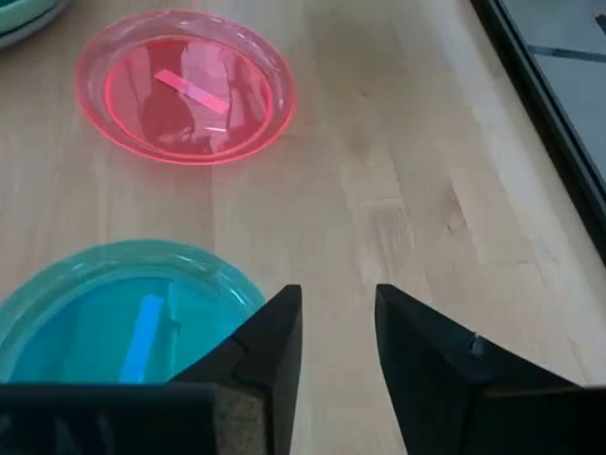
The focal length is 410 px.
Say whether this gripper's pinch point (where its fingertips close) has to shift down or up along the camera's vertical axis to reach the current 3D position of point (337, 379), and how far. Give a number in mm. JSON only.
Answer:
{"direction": "down", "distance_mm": 68}

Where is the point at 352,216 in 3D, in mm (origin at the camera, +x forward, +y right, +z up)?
(291, 35, 8)

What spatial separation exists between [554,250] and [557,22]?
2631 mm

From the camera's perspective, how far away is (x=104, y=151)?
0.27 meters

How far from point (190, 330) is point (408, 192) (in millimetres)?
187

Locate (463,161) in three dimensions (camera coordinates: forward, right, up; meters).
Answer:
(0.344, 0.134, 0.055)

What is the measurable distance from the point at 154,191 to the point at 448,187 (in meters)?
0.22

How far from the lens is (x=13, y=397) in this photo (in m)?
0.04

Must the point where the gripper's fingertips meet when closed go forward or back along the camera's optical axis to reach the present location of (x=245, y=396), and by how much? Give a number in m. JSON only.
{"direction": "back", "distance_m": 0.065}

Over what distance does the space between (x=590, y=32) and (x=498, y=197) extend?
272.2 centimetres

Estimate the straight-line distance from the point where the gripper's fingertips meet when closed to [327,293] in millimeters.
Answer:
151

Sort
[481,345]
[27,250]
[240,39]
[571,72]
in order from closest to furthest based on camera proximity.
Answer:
[481,345], [27,250], [240,39], [571,72]

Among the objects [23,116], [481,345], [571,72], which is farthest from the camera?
[571,72]

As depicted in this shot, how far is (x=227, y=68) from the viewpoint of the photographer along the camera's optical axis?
0.33 m

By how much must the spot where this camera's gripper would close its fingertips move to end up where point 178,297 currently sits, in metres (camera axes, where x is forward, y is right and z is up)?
(0.126, -0.081, -0.021)

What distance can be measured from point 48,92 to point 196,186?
12.6 cm

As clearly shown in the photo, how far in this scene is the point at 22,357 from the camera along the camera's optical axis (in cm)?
20.0

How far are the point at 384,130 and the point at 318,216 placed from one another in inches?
4.21

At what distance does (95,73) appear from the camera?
298mm

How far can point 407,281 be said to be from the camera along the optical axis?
0.905ft

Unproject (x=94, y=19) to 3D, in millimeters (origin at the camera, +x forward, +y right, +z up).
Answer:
(326, -168, 167)

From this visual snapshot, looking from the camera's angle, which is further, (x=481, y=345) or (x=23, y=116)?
(x=23, y=116)

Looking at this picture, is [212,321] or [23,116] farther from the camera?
[23,116]

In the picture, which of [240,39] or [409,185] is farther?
[240,39]

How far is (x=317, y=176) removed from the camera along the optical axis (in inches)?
11.85

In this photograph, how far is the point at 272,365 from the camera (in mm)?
63

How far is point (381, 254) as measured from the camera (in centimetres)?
28.1
